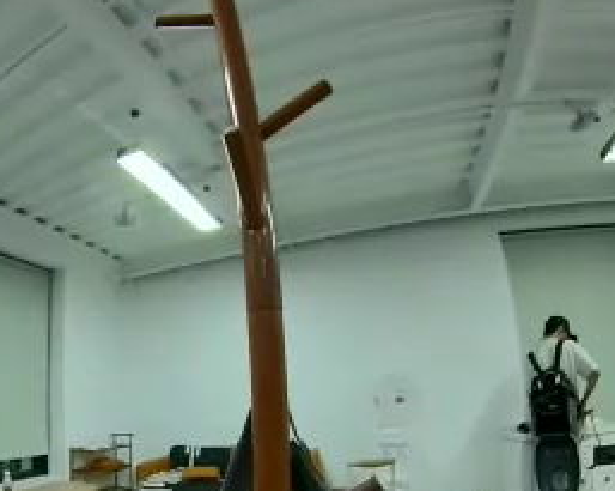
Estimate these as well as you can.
Is the gap between the camera and the surface at (x=453, y=413) smaller than 700 cm?
A. No B. Yes
B

Could you estimate how far the surface at (x=321, y=314) is from the camera?
A. 451 cm B. 754 cm
A

Determine whether the surface at (x=106, y=94) is located at a distance greater than 400 cm from the camera.
A. No B. Yes
A

Which is the more distant of the surface at (x=3, y=405) and the surface at (x=118, y=250)?
A. the surface at (x=3, y=405) B. the surface at (x=118, y=250)
B

What's the distance between the surface at (x=82, y=389) and the surface at (x=453, y=413)?
A. 274 cm B. 461 cm
B

